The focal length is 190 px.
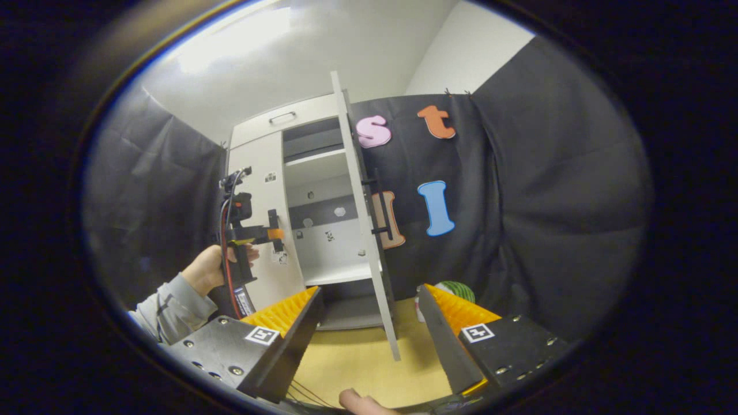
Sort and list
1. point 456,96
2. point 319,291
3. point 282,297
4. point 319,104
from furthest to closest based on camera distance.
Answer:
point 456,96 > point 319,104 > point 282,297 > point 319,291

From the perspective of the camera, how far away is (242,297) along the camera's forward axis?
510mm

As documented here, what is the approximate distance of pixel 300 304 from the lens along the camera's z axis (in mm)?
113

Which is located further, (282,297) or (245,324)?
(282,297)

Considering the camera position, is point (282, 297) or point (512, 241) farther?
point (512, 241)

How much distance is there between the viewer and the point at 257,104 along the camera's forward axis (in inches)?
56.26

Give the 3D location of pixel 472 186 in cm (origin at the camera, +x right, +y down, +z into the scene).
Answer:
(55.9, -15.8, 89.0)

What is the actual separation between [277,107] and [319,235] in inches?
26.78

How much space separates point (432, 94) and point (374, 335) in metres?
1.565

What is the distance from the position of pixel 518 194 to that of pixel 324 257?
1.072 metres

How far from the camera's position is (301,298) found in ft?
0.401

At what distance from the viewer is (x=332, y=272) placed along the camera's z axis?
0.643 metres

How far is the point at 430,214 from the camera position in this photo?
913mm

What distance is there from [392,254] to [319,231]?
0.389 m

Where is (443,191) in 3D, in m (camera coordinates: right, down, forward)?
(0.384, -0.122, 0.914)

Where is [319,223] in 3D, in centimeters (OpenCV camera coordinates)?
(-23.8, 6.0, 83.7)

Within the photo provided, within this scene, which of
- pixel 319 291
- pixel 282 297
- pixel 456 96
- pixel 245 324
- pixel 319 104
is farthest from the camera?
pixel 456 96

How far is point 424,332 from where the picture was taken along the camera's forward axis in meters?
0.550

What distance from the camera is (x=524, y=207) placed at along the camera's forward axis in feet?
2.358

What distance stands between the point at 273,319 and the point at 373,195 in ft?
2.829

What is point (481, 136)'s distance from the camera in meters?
0.883

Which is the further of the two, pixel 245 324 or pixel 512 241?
pixel 512 241

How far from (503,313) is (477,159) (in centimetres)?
117.0
